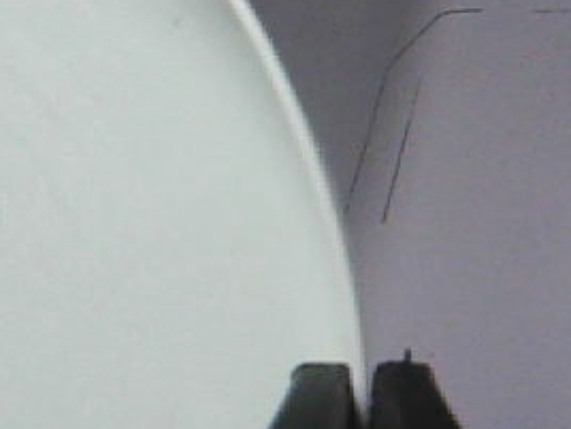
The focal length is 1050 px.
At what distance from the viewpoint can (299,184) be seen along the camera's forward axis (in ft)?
0.539

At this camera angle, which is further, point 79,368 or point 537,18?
point 537,18

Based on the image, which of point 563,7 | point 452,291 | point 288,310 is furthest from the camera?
point 563,7

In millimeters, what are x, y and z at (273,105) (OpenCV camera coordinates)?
(-2, -17, 166)

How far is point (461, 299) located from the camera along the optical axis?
1.333 metres

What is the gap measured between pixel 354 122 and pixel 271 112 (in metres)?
1.400

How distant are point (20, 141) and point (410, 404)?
0.326 feet

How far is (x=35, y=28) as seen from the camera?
0.182m

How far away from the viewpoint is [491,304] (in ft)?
4.320

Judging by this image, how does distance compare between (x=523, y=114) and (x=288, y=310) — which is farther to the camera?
(x=523, y=114)

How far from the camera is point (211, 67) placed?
0.561 ft

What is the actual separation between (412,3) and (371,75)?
0.150m

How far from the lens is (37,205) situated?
7.10 inches

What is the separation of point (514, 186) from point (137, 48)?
126.5cm

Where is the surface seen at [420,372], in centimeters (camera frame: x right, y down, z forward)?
(1.5, 1.7, 11.4)

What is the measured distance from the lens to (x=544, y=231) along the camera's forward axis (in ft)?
4.414

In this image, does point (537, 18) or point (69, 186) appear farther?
point (537, 18)

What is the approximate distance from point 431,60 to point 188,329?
144.4cm

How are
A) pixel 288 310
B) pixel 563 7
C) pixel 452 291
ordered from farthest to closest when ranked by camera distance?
pixel 563 7 → pixel 452 291 → pixel 288 310

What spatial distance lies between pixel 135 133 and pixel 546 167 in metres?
1.277

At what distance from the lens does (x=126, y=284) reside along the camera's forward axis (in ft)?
0.573

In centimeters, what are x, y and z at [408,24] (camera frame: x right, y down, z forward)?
(19.1, -29.7, 163.3)

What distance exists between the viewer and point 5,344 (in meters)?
0.181
